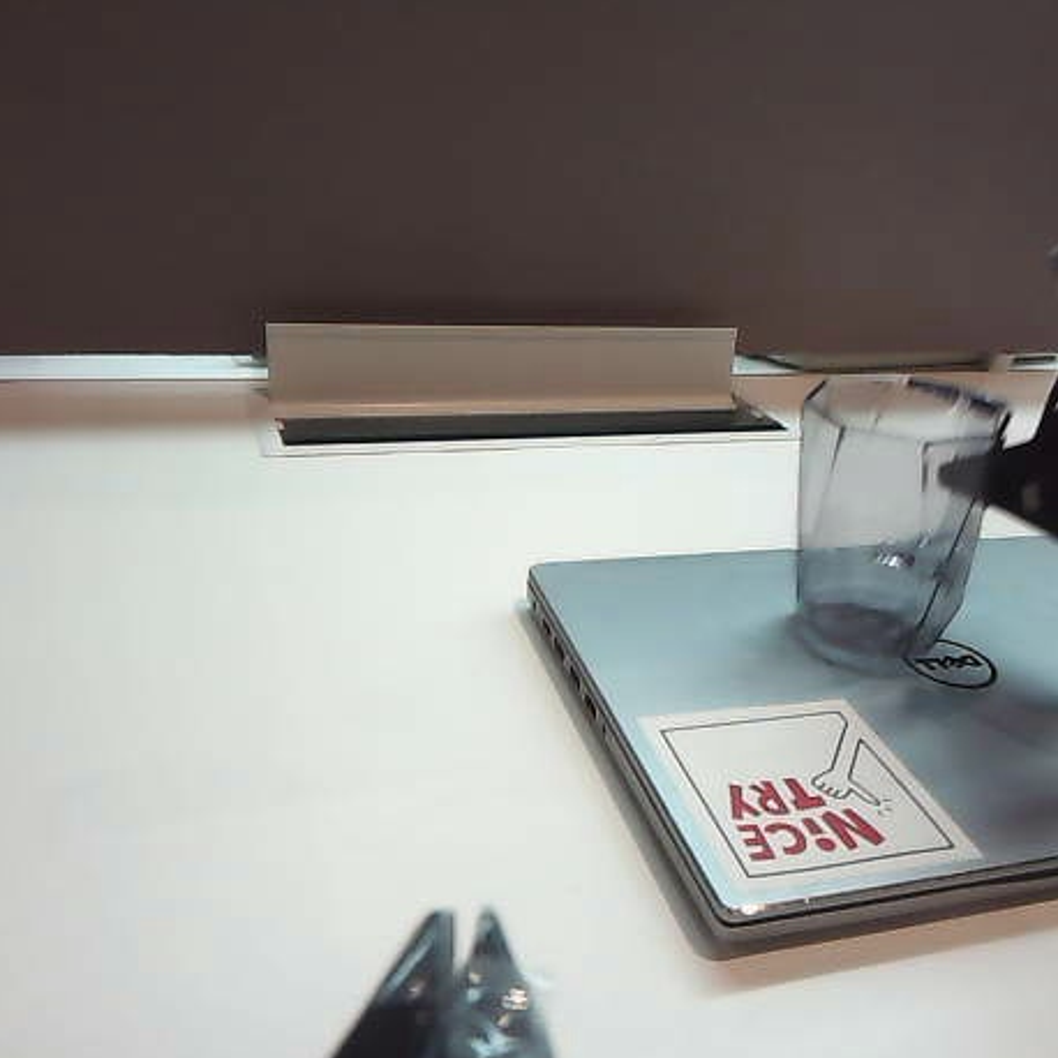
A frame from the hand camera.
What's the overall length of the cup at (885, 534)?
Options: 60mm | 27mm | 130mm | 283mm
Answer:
130mm
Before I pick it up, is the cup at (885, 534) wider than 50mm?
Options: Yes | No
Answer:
Yes
